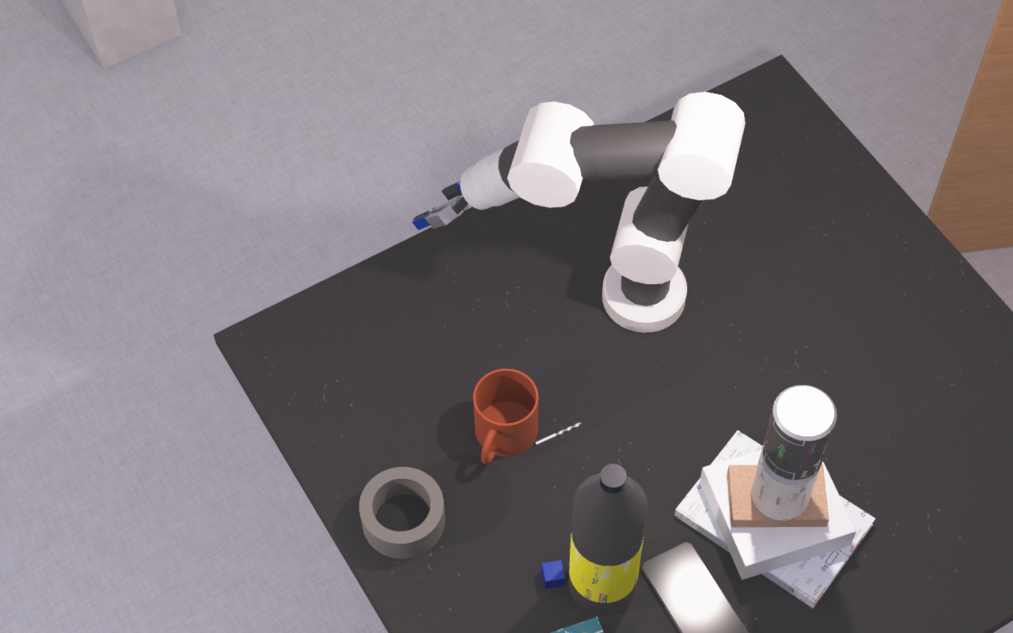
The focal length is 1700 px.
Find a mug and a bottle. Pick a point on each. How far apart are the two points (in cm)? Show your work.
Mug: pixel (505, 413), depth ≈ 232.2 cm
Bottle: pixel (606, 540), depth ≈ 197.7 cm
Gap across the image ≈ 17.5 cm
Depth gap = 232.2 - 197.7 = 34.5 cm
Distance = √(gap across the image² + depth gap²) = √(17.5² + 34.5²) = 38.7 cm
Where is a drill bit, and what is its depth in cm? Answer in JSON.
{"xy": [555, 434], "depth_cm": 230.3}
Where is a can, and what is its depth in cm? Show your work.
Pixel: (798, 432)
Edges: (769, 422), (828, 442)
Apparent size = √((828 - 769)² + (442 - 422)²) = 62 px
Actual size ≈ 7.2 cm
Depth = focal length · actual size / apparent size = 1700 · 7.2 / 62 = 197.4 cm
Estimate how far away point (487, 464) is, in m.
2.29
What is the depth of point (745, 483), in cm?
217.0
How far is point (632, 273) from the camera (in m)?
2.29
